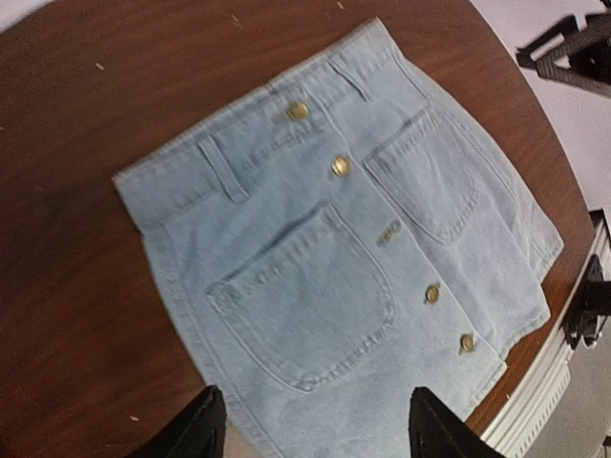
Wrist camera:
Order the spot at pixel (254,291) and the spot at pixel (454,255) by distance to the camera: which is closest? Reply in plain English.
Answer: Going with the spot at pixel (254,291).
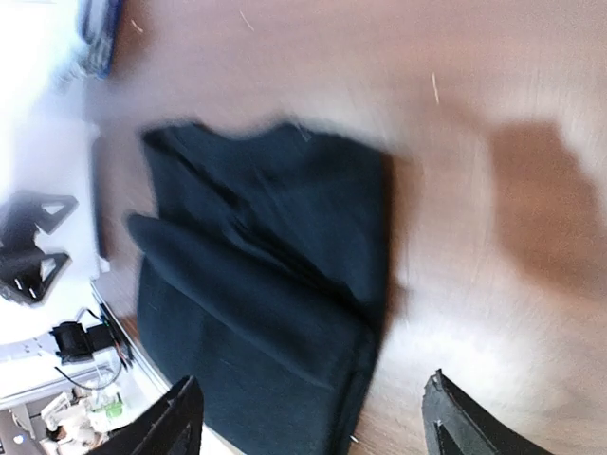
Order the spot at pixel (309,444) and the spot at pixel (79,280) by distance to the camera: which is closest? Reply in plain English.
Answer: Going with the spot at pixel (309,444).
